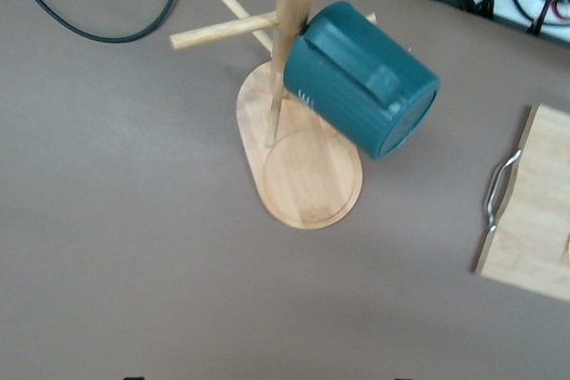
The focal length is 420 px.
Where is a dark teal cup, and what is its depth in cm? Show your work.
Pixel: (363, 78)
Endpoints: (326, 119), (391, 40)
Apparent span = √((391 - 326)² + (119 - 40)²) = 102 px
Actual span ≈ 7.1 cm
Distance from the camera = focal length × actual span / apparent span = 420 × 7.1 / 102 = 29.2 cm
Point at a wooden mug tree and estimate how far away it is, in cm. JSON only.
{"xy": [303, 170], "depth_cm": 53.9}
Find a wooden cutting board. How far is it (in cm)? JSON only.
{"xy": [537, 231], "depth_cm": 57.0}
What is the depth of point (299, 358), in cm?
58.0
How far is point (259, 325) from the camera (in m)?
0.569
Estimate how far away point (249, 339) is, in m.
0.571
